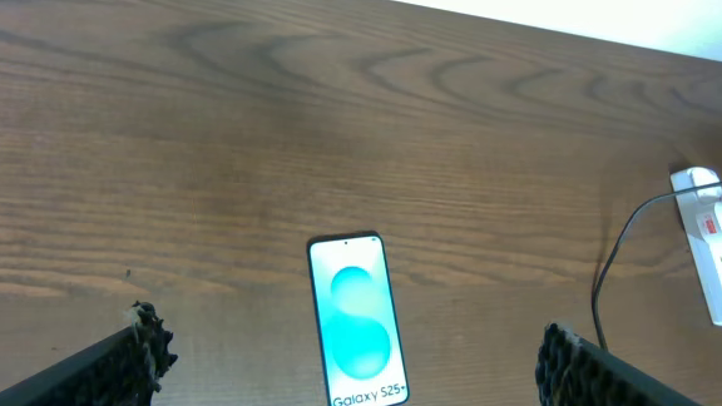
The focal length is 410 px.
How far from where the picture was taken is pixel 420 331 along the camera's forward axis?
1.306 feet

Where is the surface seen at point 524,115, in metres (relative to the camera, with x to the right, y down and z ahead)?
(0.207, -0.110, 0.518)

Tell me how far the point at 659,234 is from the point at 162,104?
2.005 feet

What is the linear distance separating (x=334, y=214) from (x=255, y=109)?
13.4 centimetres

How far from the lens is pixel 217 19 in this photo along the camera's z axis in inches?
16.87

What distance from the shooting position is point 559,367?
0.091m

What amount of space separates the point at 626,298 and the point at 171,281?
50.0 cm

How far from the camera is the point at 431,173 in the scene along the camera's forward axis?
1.486ft

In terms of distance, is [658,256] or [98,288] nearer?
[98,288]

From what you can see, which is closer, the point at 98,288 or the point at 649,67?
the point at 98,288

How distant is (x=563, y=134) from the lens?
529 mm

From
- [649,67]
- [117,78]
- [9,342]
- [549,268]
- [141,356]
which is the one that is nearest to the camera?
[141,356]

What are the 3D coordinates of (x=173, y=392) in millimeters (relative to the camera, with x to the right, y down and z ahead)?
(-152, 154, 323)

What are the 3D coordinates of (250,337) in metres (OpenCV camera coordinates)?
(-0.097, 0.118, 0.352)

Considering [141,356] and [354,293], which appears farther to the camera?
[354,293]

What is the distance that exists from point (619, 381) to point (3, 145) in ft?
1.463

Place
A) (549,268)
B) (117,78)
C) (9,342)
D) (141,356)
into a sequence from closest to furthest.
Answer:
(141,356), (9,342), (117,78), (549,268)

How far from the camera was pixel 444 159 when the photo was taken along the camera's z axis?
46.3cm

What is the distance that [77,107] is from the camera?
0.364 m

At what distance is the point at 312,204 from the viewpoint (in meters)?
0.402

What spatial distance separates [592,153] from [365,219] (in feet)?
1.087

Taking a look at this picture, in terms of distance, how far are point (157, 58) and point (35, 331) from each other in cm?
26.4

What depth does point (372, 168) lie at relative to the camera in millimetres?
433
